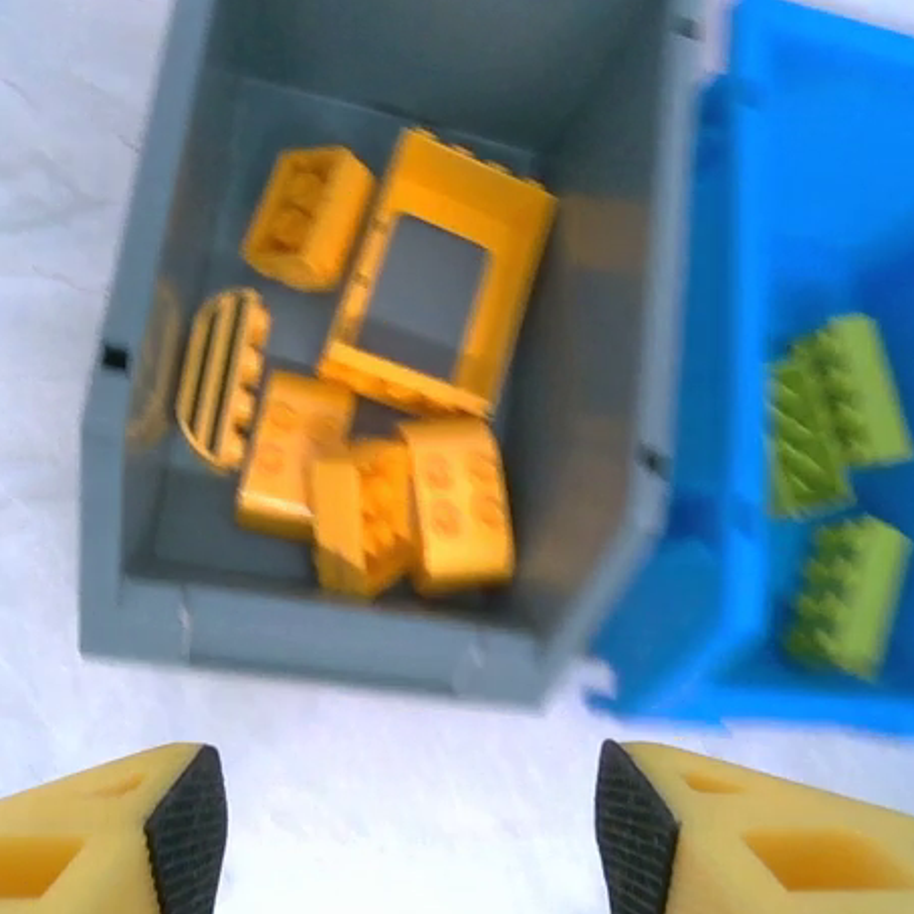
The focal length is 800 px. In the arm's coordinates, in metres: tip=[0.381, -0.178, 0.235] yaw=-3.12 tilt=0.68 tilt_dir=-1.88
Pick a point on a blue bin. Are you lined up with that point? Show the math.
Blue bin: at (880, 170)
Spot straight below the gripper: (258, 679)
Gap right in the image: about 0.232 m
Gap up in the image: about 0.198 m
Image right, in the arm's axes = (cos(yaw), sin(yaw)) = (cos(-3.12), sin(-3.12)) = (-1.000, -0.022)
Image up, in the arm's axes = (-sin(yaw), cos(yaw)) = (0.022, -1.000)
Move = gap right * image right + gap up * image up = 0.232 * (-1.000, -0.022) + 0.198 * (0.022, -1.000) = (-0.228, -0.203) m
Goal = tip + move = (0.381, -0.178) + (-0.228, -0.203) = (0.153, -0.381) m
Distance to move = sqrt((-0.228)^2 + (-0.203)^2) = 0.305 m
Lined up (within 0.02 m)? 0.305 >= 0.02, so no
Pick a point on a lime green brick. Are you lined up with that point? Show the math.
Lime green brick: at (852, 578)
Spot straight below the gripper: (258, 679)
Gap right in the image: about 0.234 m
Gap up in the image: about 0.038 m
Image right, in the arm's axes = (cos(yaw), sin(yaw)) = (cos(-3.12), sin(-3.12)) = (-1.000, -0.022)
Image up, in the arm's axes = (-sin(yaw), cos(yaw)) = (0.022, -1.000)
Move = gap right * image right + gap up * image up = 0.234 * (-1.000, -0.022) + 0.038 * (0.022, -1.000) = (-0.233, -0.043) m
Goal = tip + move = (0.381, -0.178) + (-0.233, -0.043) = (0.148, -0.221) m
Distance to move = sqrt((-0.233)^2 + (-0.043)^2) = 0.237 m
Lined up (within 0.02 m)? 0.237 >= 0.02, so no
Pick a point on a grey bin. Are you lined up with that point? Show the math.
Grey bin: at (569, 89)
Spot straight below the gripper: (258, 679)
Gap right in the image: about 0.106 m
Gap up in the image: about 0.223 m
Image right, in the arm's axes = (cos(yaw), sin(yaw)) = (cos(-3.12), sin(-3.12)) = (-1.000, -0.022)
Image up, in the arm's axes = (-sin(yaw), cos(yaw)) = (0.022, -1.000)
Move = gap right * image right + gap up * image up = 0.106 * (-1.000, -0.022) + 0.223 * (0.022, -1.000) = (-0.101, -0.225) m
Goal = tip + move = (0.381, -0.178) + (-0.101, -0.225) = (0.280, -0.403) m
Distance to move = sqrt((-0.101)^2 + (-0.225)^2) = 0.247 m
Lined up (within 0.02 m)? 0.247 >= 0.02, so no
